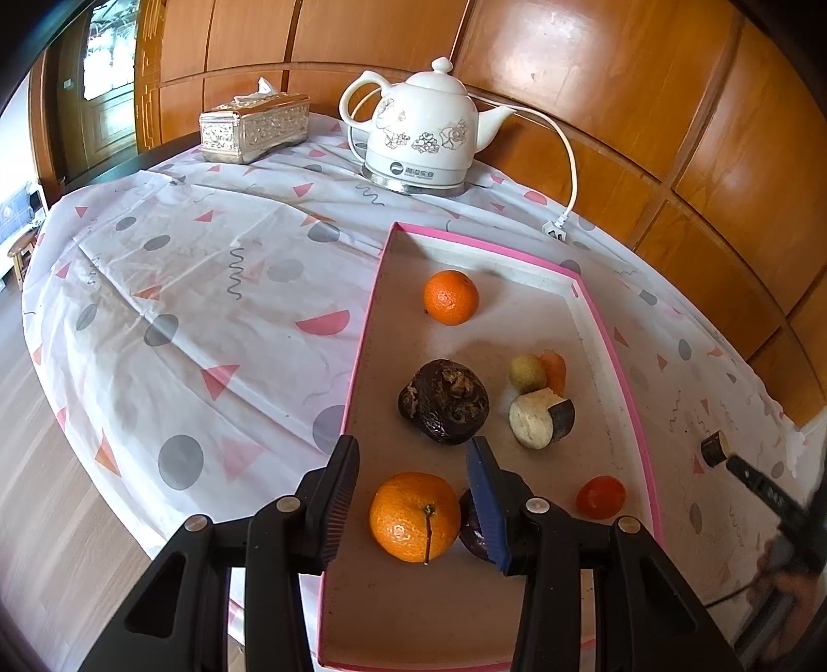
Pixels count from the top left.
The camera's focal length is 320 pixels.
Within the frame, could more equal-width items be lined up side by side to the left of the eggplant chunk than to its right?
Yes.
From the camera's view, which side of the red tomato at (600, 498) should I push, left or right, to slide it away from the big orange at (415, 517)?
Left.
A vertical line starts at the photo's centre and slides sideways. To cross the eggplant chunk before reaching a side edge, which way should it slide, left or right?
Right.
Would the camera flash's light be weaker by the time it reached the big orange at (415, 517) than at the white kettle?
No.
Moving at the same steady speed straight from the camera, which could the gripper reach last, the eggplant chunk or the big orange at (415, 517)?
The eggplant chunk.
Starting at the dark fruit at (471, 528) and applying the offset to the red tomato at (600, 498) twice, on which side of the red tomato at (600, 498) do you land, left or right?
Right.
